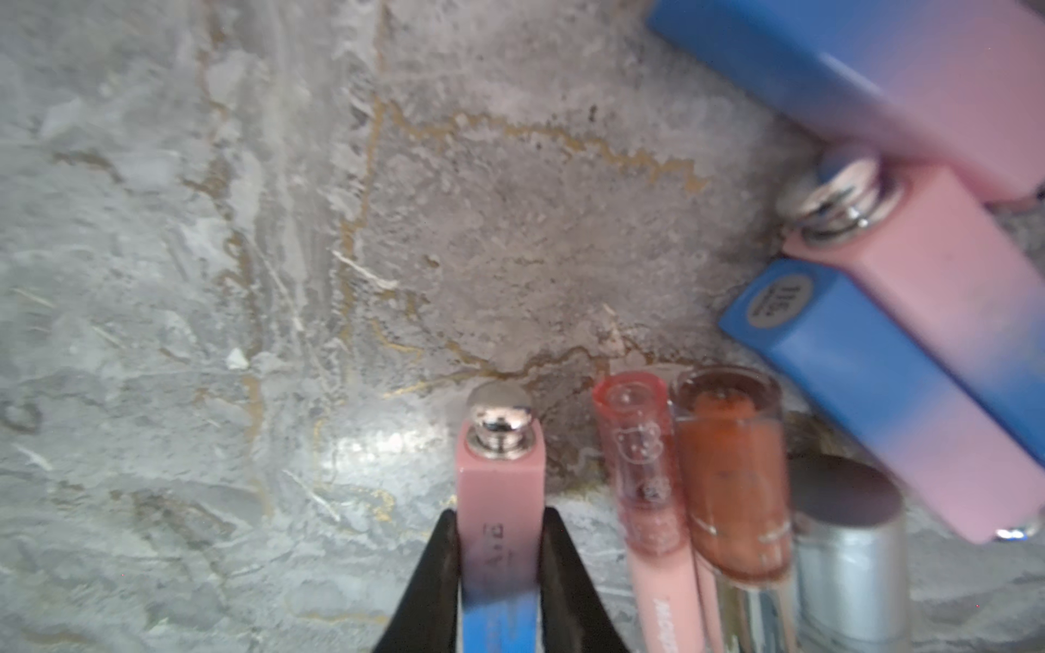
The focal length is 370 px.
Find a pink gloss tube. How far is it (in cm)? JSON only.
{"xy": [629, 395], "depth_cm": 8.8}
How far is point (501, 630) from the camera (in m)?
0.09
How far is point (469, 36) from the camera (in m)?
0.08
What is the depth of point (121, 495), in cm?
11.8
